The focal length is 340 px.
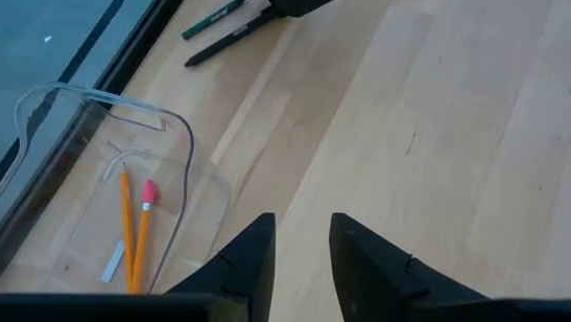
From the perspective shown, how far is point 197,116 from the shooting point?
35.8cm

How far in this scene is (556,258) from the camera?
0.252m

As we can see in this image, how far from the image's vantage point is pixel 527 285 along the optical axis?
0.249m

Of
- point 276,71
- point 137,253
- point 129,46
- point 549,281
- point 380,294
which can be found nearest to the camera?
point 380,294

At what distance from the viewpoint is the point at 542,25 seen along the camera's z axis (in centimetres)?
32.3

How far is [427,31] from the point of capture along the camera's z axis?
1.130 feet

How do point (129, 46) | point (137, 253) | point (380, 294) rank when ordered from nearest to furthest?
point (380, 294), point (137, 253), point (129, 46)

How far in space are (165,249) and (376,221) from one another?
19.3cm

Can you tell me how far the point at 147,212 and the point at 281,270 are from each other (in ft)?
0.468

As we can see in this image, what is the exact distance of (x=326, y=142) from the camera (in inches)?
12.58

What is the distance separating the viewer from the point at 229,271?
0.066 meters

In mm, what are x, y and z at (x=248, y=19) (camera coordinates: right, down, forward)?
(-43, -163, 394)

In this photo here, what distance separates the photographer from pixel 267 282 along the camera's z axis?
0.078 meters

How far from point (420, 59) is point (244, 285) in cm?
33.0

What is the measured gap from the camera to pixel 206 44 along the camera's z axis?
39.3 centimetres

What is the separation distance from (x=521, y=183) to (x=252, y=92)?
0.837ft

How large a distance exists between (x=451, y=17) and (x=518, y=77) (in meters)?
0.088

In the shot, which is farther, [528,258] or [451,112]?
[451,112]

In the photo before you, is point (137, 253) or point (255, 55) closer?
point (137, 253)

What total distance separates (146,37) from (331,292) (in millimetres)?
351

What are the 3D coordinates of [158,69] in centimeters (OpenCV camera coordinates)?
(-14.9, -10.7, 39.2)

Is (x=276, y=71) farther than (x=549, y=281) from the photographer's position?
Yes

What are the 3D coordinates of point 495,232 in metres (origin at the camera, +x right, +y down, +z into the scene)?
(0.163, 0.056, 0.266)
